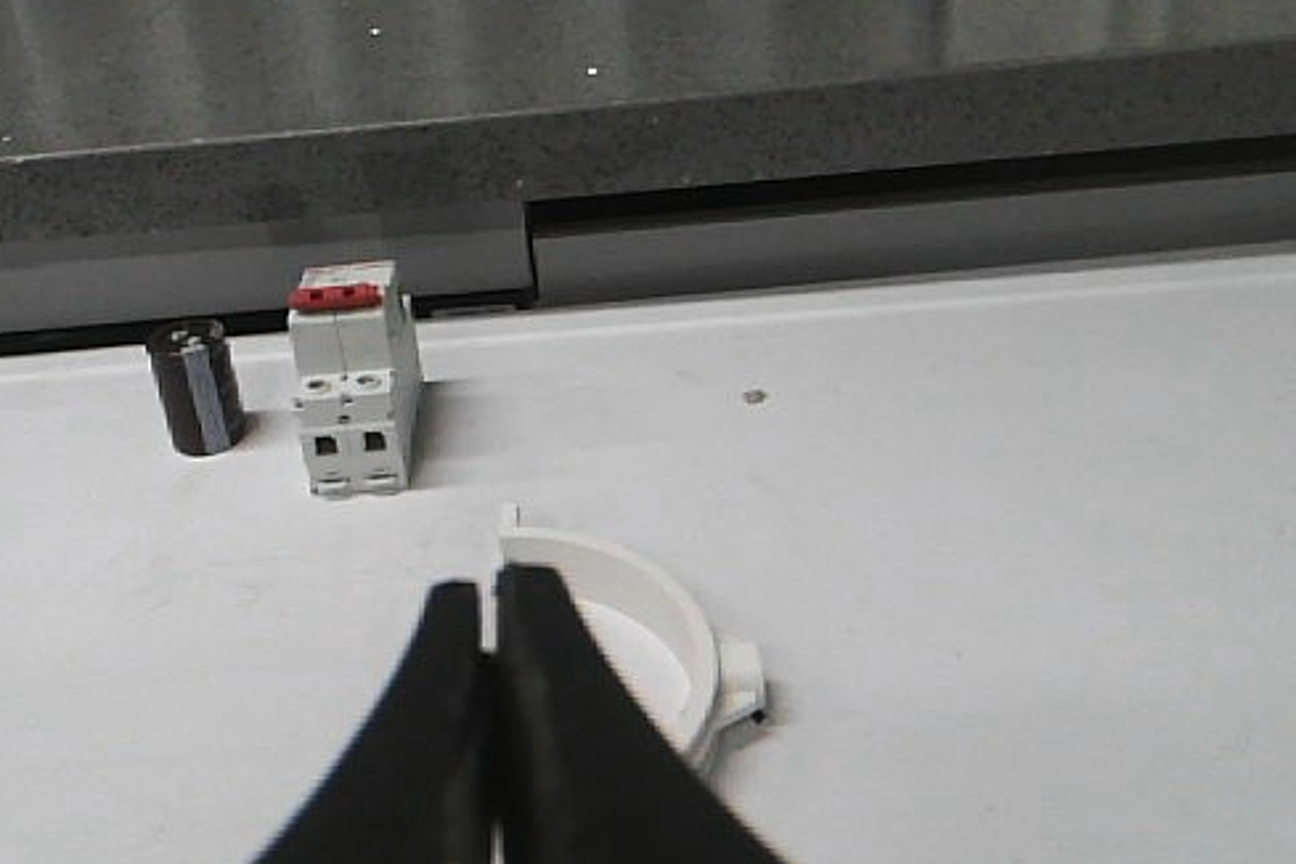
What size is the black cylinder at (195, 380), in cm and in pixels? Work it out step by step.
Actual size ≈ 5.2 cm
Edge pixels: (181, 321), (213, 452)
Size in pixels = sqrt((213 - 181)^2 + (452 - 321)^2) = 135 px
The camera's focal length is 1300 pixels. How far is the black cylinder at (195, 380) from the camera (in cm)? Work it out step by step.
Distance = focal length * actual size / size in pixels = 1300 * 5.2 / 135 = 50.1 cm
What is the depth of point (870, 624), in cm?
38.2
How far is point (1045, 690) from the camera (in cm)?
35.2
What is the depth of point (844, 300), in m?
0.56
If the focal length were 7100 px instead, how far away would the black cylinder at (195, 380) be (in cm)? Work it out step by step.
Distance = focal length * actual size / size in pixels = 7100 * 5.2 / 135 = 273.5 cm
